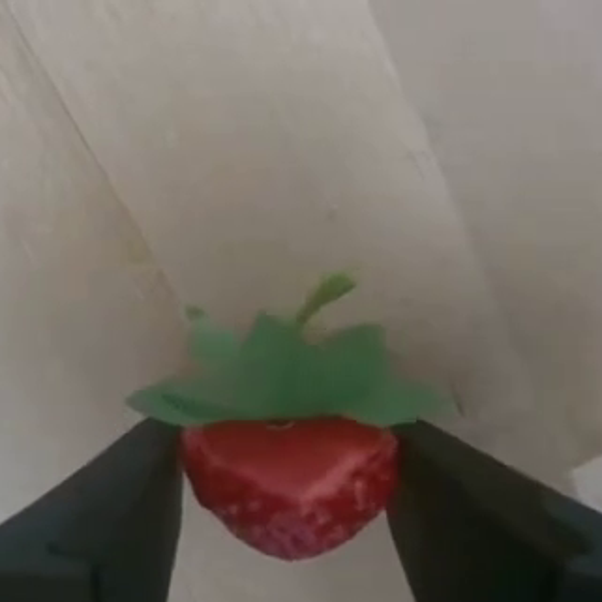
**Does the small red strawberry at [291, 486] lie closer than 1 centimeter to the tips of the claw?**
nope

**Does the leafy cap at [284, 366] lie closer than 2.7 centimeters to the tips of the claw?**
yep

